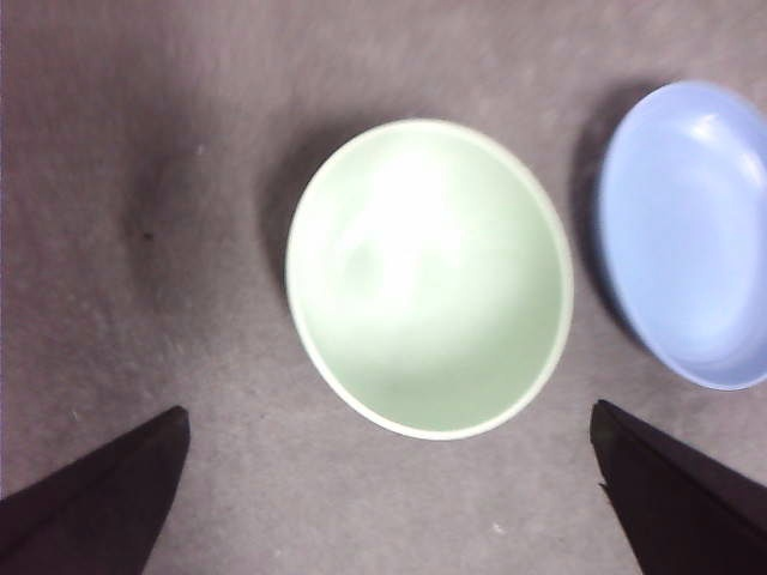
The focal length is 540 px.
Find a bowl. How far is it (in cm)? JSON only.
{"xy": [429, 270], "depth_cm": 28.4}
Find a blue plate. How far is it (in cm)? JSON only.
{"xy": [683, 182], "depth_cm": 36.8}
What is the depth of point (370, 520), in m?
0.266
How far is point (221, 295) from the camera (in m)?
0.249
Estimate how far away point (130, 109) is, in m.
0.242
